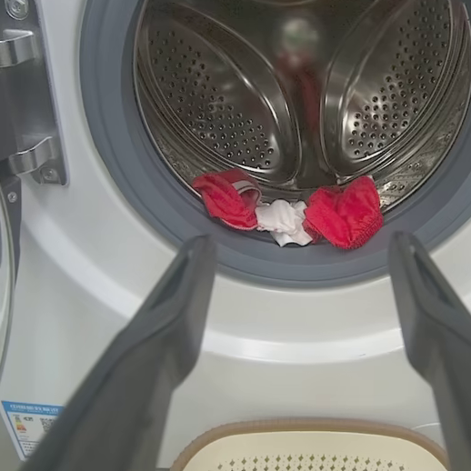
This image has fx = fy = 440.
<question>Set the gripper width for the clothes: how wide is it, in mm? Digits only.</question>
<answer>77</answer>
<question>From the camera, how far is the clothes, in mm? Digits only.</question>
<answer>443</answer>
